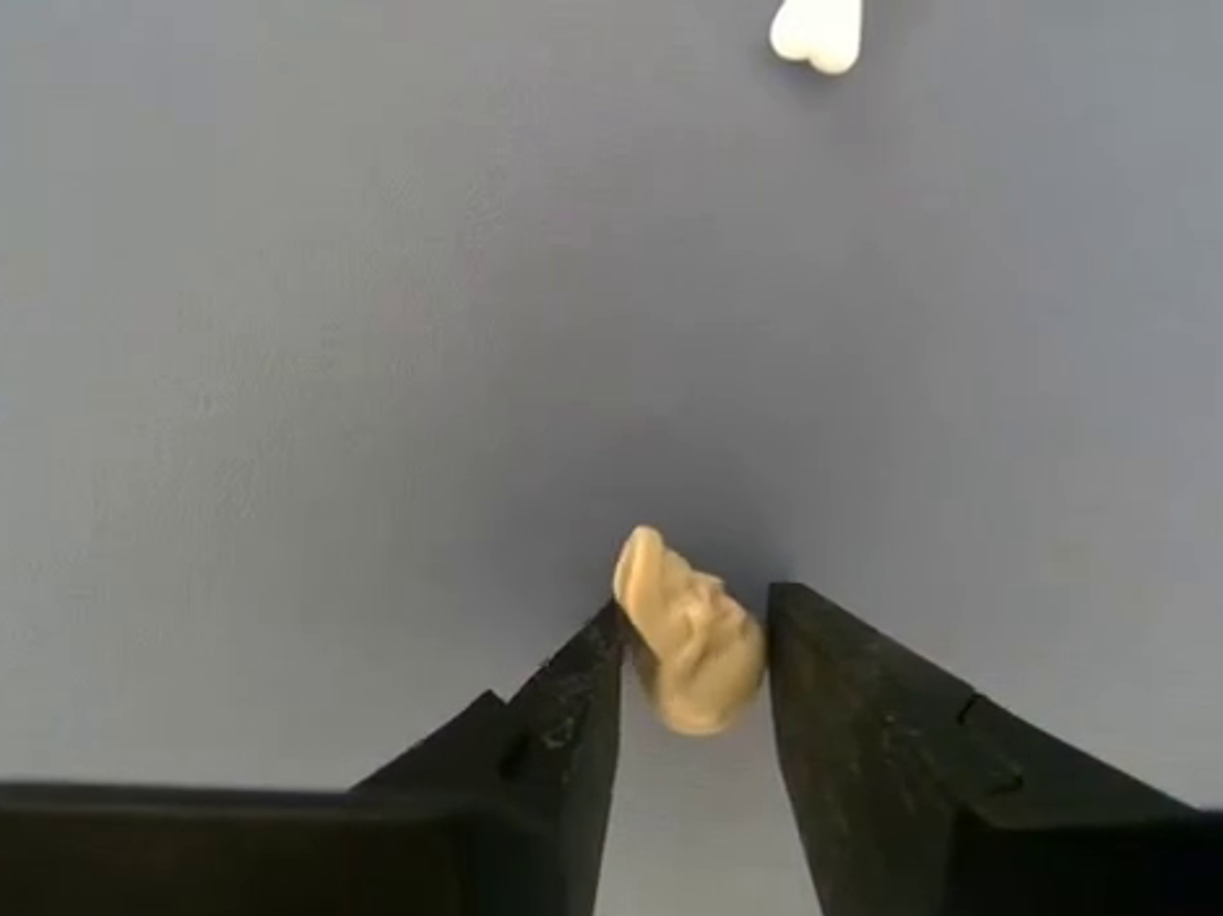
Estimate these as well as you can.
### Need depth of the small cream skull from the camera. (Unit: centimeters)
Approx. 9.7 centimeters

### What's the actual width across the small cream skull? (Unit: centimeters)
Approx. 1.3 centimeters

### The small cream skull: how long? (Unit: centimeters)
Approx. 2.6 centimeters

